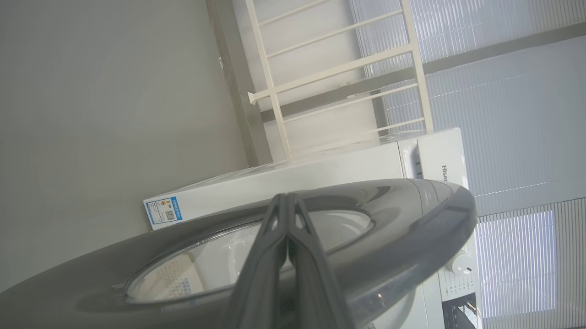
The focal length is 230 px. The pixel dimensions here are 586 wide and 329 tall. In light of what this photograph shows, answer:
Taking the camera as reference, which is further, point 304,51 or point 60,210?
point 304,51

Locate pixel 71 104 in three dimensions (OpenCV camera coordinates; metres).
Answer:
(-0.494, -0.122, 0.471)

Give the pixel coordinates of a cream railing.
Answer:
(339, 73)

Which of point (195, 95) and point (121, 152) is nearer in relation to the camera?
point (121, 152)

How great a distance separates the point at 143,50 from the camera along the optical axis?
66.7 cm

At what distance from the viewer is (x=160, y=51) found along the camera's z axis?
2.394ft

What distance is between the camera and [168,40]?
770 millimetres

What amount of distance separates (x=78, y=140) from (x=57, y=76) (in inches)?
5.78

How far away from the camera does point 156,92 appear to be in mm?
686

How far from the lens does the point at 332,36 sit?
1.05 metres

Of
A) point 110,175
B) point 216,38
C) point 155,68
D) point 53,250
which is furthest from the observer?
point 216,38

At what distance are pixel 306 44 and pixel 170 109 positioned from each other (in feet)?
2.30

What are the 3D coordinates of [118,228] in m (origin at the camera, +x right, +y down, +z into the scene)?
(-0.420, 0.167, 0.521)

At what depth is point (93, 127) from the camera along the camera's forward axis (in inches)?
20.01

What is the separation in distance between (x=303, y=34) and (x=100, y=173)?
39.01 inches

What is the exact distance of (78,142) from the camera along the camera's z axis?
47.5 centimetres

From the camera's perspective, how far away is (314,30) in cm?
105.9

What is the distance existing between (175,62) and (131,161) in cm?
40.5
